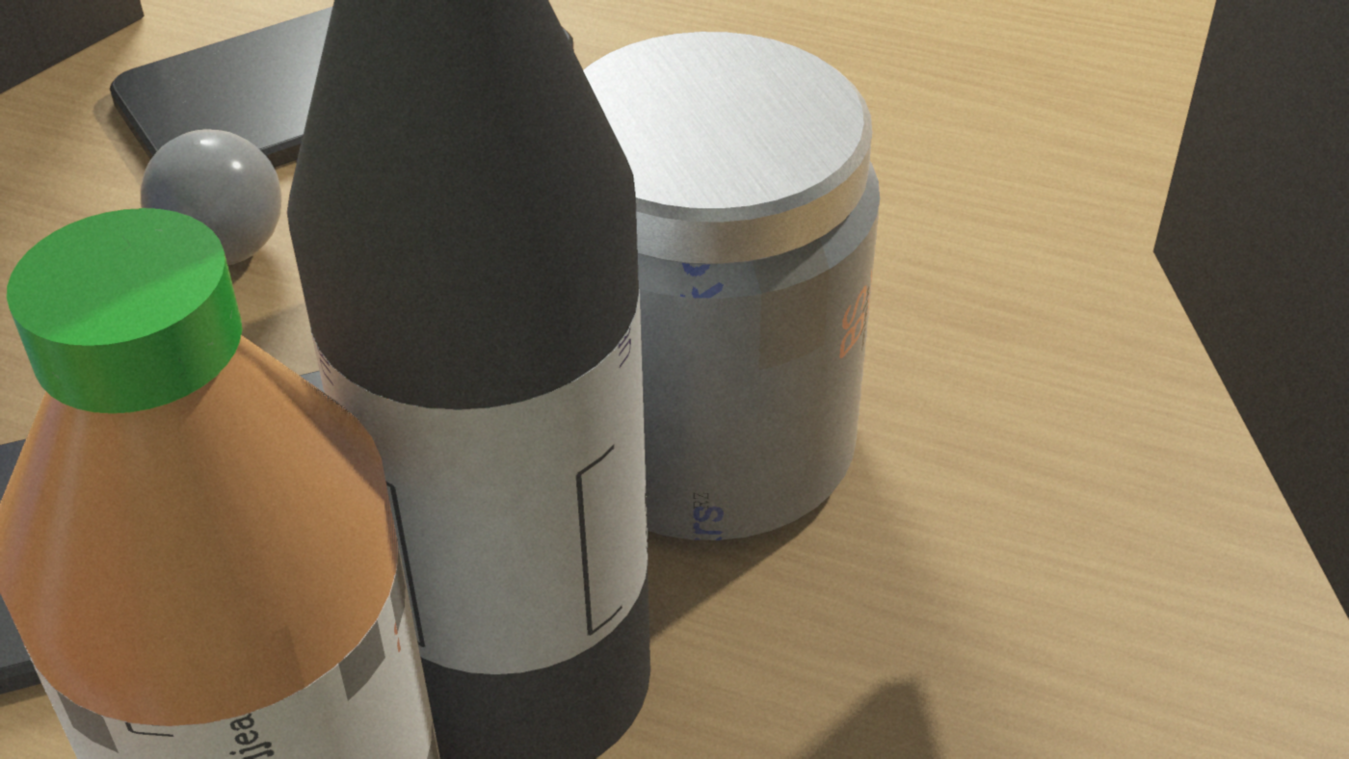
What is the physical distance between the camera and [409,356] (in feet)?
0.882

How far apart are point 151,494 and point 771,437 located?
0.172 m

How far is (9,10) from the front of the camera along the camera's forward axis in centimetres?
53.9

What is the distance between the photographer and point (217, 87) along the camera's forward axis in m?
0.538

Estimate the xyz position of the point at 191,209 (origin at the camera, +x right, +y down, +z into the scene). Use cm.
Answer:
(-13.5, -4.8, 45.6)

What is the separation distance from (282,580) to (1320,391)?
18.1 centimetres

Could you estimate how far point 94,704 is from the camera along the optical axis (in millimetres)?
253

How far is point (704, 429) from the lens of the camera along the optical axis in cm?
37.1

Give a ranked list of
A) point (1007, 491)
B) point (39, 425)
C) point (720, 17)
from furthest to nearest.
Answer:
1. point (720, 17)
2. point (1007, 491)
3. point (39, 425)

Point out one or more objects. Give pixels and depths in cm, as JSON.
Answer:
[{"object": "jar", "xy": [745, 274], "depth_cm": 34.4}]

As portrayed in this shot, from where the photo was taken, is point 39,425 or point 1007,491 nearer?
point 39,425

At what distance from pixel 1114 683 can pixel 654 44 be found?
7.13 inches

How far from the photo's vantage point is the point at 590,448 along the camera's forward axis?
29.5 cm

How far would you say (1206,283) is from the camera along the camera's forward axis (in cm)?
33.2

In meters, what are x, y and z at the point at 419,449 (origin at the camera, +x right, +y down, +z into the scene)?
(-0.044, 0.012, 0.284)

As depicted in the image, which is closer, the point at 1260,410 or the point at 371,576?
the point at 371,576

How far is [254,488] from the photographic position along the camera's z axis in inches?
9.52

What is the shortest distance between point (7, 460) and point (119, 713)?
18.7cm
